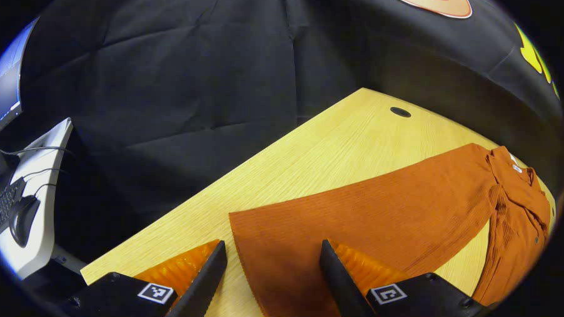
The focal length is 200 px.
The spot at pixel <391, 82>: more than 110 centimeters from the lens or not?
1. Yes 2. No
2
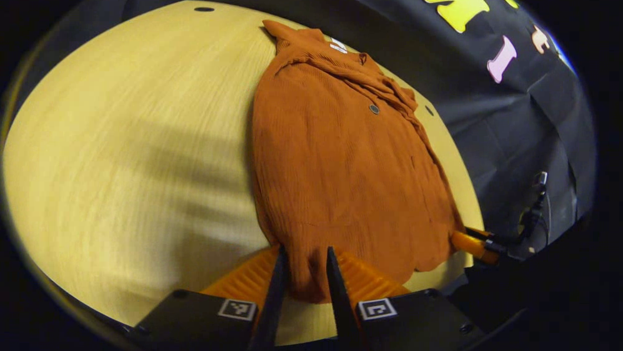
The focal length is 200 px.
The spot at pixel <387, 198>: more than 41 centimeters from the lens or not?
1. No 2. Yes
1
